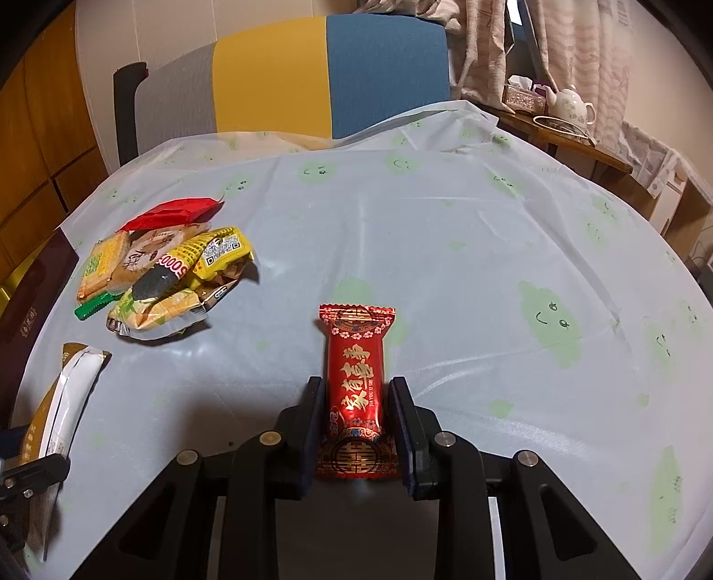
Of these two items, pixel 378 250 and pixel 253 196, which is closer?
pixel 378 250

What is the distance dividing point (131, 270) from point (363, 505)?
20.8cm

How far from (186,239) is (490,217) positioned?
25.4cm

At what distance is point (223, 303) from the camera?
160 millimetres

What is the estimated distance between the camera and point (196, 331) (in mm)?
145

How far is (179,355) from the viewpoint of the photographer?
0.435ft

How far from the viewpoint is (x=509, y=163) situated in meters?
0.318

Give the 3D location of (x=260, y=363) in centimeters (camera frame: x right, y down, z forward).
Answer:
(-4.8, 3.6, 13.0)

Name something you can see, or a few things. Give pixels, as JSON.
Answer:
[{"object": "teapot", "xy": [571, 105]}]

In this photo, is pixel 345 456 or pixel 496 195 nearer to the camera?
pixel 345 456

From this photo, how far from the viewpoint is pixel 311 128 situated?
2.453 ft

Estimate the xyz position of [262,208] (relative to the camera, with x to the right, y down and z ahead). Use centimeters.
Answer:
(-8.6, -7.6, 24.0)

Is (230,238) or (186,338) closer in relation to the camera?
(186,338)

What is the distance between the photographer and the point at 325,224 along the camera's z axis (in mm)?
214

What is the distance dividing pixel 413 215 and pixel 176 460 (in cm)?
22.1

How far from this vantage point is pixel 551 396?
0.357 feet

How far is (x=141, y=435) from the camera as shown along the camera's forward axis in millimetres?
96

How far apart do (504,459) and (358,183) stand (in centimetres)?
25.9
